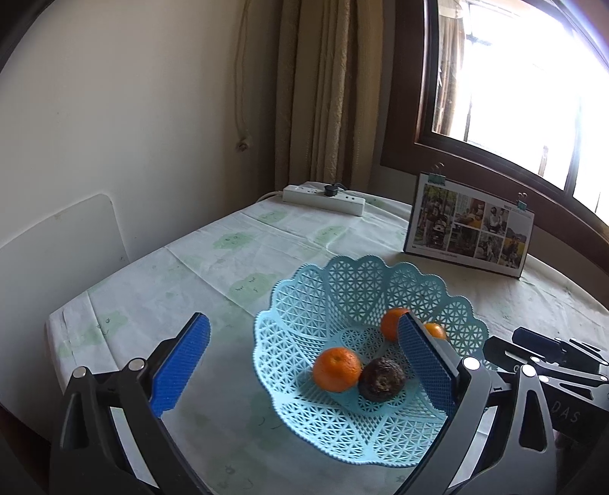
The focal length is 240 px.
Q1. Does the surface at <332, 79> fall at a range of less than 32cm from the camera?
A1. No

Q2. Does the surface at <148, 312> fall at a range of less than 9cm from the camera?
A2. No

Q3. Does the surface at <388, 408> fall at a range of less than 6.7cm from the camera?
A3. No

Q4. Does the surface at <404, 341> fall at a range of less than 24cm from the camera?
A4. Yes

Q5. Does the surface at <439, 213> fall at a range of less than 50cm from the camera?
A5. Yes

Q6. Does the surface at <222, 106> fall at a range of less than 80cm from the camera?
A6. Yes

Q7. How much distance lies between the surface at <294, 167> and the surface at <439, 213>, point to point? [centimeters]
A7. Approx. 59.2cm

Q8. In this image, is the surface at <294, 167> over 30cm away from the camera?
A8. Yes

